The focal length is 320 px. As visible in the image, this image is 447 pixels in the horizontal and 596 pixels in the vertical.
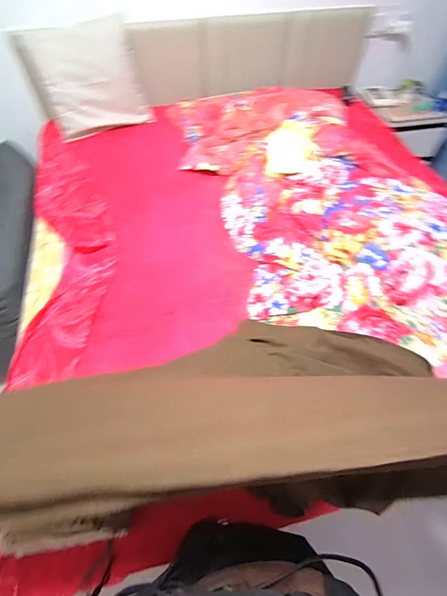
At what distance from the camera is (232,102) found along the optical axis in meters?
1.50

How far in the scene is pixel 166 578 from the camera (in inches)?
15.33

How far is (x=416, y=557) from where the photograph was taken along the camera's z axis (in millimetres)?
1095

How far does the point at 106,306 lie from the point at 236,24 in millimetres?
1516

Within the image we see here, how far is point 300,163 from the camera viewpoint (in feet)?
4.40

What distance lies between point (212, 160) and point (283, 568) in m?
1.39

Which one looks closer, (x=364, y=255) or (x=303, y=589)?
(x=303, y=589)

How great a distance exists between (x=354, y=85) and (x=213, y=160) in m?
1.14

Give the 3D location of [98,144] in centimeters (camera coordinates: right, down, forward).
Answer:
(-60.6, -74.5, 153.6)

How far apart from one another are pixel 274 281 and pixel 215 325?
24.9 cm

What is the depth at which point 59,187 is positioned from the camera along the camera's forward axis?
132.7cm

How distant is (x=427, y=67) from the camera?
1.81 meters

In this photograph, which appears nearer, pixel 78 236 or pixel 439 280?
pixel 439 280

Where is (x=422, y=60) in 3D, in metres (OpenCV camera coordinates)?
(1.158, -1.379, 1.834)

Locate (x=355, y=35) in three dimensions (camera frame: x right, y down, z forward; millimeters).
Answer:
(712, -1421, 1709)

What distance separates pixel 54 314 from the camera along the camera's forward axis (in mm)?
1004

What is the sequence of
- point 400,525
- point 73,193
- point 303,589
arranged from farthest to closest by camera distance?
point 73,193 > point 400,525 > point 303,589

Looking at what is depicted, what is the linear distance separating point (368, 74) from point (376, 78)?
0.06 meters

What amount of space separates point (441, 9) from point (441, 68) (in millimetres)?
265

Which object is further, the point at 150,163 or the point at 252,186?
the point at 150,163

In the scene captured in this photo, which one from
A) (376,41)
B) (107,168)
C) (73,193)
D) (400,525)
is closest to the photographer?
(400,525)

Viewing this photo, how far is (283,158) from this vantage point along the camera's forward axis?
137.6cm

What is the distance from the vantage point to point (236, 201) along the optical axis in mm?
1277
